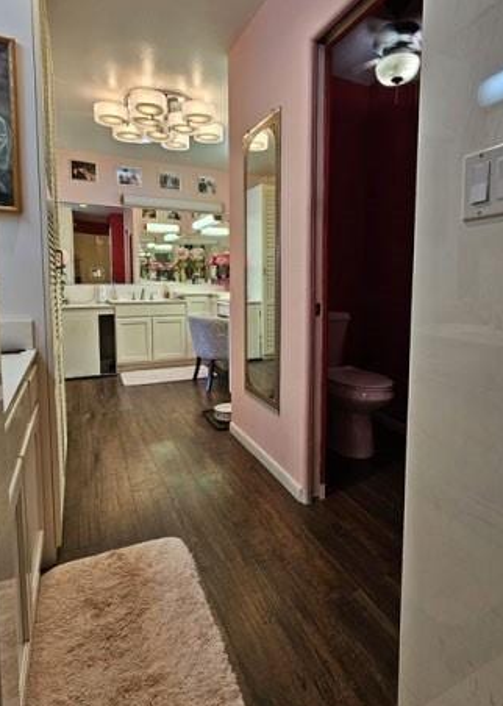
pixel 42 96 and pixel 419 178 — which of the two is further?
pixel 42 96

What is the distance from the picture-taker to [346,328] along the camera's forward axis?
304cm

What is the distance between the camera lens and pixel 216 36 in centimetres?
261

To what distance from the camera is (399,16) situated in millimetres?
2211

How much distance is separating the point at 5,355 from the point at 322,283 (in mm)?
1363

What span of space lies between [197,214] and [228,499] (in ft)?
14.2

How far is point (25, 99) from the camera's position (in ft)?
5.26

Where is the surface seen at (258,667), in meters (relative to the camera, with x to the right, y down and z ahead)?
(0.02, 0.92, 1.25)

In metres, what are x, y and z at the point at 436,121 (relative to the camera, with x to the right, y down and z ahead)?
(0.38, -0.48, 0.83)

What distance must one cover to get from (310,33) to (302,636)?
242 centimetres

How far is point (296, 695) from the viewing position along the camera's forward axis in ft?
3.80

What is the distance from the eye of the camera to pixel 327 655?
1.28 metres

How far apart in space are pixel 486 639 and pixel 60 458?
183cm

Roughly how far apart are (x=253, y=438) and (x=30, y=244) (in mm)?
1725

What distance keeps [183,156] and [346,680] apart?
5.20 meters

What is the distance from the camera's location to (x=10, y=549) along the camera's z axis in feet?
2.26

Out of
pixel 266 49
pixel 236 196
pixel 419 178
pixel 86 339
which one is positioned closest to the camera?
pixel 419 178

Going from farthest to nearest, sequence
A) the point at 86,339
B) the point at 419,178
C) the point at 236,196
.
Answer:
the point at 86,339 → the point at 236,196 → the point at 419,178

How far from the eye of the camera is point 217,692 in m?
1.17

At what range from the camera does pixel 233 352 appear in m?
3.14

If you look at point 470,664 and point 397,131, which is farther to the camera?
point 397,131

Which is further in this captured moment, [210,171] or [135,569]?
[210,171]

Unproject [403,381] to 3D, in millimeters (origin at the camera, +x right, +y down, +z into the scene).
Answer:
(1162, 213, 3124)
